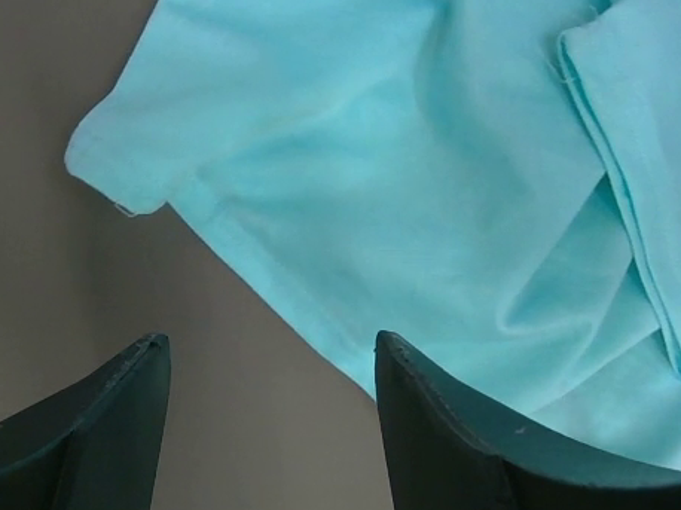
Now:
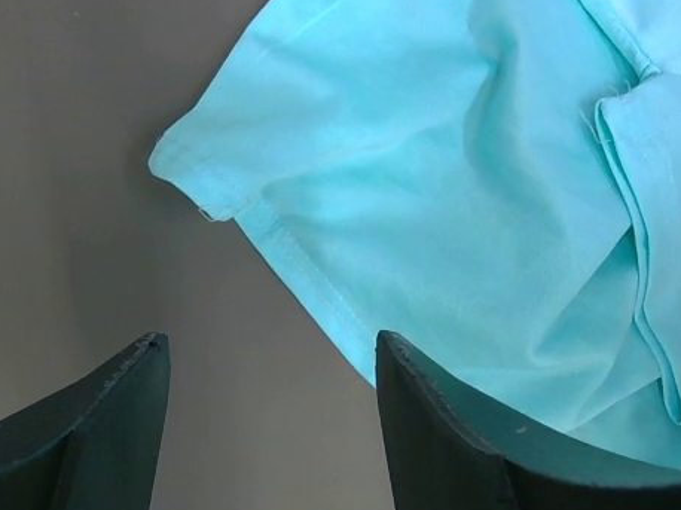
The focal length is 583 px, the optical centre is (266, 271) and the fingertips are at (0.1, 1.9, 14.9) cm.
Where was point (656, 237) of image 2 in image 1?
[637, 182]
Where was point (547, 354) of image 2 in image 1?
[521, 321]
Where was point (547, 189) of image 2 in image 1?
[508, 141]
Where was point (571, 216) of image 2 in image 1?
[536, 168]
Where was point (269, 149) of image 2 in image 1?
[190, 130]
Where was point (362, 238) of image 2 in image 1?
[309, 214]
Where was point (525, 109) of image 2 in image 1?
[476, 52]
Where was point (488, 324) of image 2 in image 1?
[452, 295]
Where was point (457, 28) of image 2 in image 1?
out of view
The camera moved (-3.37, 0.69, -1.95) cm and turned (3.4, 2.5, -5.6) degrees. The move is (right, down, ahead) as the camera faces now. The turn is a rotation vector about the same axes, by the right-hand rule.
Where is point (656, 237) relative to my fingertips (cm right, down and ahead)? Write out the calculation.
Same point in image 1: (637, 182)
Lens distortion: small
Without the rotation = (637, 182) rotated by (-3.4, -2.5, 5.6) degrees = (605, 253)
Disparity in x = 605 - 656 = -51 px
Pixels from centre = 605 - 266 = 339 px
Depth = (focal length * move right - pixels from centre * move ahead) / disparity = (583 * (-3.37) - 339 * (-1.95)) / (-51) = (-1964.71 - (-661.05)) / (-51) = -1303.66 / (-51) = 25.6 cm
Right of the camera: about 17.4 cm
Down from the camera: about -1.5 cm
Offset = (right, down, depth) - fingertips = (17.4, -1.5, 25.6) - (0.1, 1.9, 14.9) = (17.3, -3.4, 10.7) cm
Is that point where the fingertips would close? no
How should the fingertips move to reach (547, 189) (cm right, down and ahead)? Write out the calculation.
Same point in image 1: (508, 141)
Lens distortion: small
Without the rotation = (508, 141) rotated by (-3.4, -2.5, 5.6) degrees = (486, 201)
Disparity in x = 486 - 547 = -61 px
Pixels from centre = 486 - 266 = 220 px
Depth = (focal length * move right - pixels from centre * move ahead) / disparity = (583 * (-3.37) - 220 * (-1.95)) / (-61) = (-1964.71 - (-429)) / (-61) = -1535.71 / (-61) = 25.2 cm
Right of the camera = (x - centre x) * depth / focal length = (547 - 266) * 25.2 / 583 = 12.1 cm
Down from the camera = (y - centre y) * depth / focal length = (189 - 271) * 25.2 / 583 = -3.5 cm
Offset = (right, down, depth) - fingertips = (12.1, -3.5, 25.2) - (0.1, 1.9, 14.9) = (12.0, -5.4, 10.3) cm
Is that point where the fingertips would close? no
